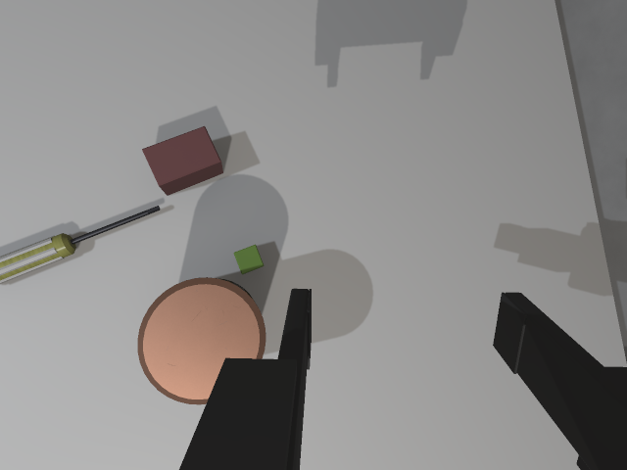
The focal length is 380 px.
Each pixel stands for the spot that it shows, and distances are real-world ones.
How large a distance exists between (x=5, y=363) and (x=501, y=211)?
463 millimetres

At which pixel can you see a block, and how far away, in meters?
(248, 259), 0.323 meters

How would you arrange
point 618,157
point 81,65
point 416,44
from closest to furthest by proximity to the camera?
point 81,65
point 416,44
point 618,157

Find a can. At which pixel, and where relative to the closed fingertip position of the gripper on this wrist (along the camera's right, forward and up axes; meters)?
(198, 336), offset (-0.098, 0.092, -0.031)

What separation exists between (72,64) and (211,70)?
0.384 ft

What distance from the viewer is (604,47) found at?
18.88 inches

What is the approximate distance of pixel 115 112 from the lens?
13.26 inches

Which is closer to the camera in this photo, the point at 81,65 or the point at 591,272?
the point at 81,65

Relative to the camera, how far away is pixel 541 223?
403 mm

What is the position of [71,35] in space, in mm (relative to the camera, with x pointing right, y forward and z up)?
(-214, 338, 176)

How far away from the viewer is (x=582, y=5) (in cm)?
50.3

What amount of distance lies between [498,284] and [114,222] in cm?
36.2

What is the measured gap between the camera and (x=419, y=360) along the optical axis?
14.22 inches

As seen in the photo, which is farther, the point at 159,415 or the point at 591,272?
the point at 591,272

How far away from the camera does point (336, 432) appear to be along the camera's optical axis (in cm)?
33.9

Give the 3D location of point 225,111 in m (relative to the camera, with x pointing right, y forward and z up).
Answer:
(-0.081, 0.355, 0.115)

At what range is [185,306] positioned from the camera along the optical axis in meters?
0.225

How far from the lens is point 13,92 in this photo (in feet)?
1.062

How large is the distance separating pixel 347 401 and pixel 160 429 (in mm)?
159

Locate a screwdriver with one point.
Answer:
(51,250)
